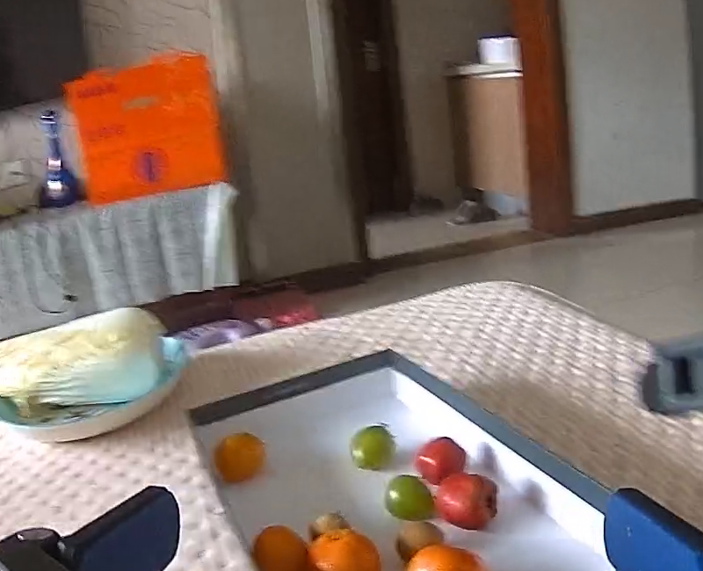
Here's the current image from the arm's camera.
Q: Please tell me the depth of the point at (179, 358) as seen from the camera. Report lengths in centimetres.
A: about 60.5cm
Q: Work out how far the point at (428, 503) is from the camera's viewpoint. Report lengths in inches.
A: about 14.4in
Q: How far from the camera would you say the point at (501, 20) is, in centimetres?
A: about 372.2cm
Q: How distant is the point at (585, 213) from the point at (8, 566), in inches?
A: about 118.4in
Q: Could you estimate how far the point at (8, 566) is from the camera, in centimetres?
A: about 8.1cm
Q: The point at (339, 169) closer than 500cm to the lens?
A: yes
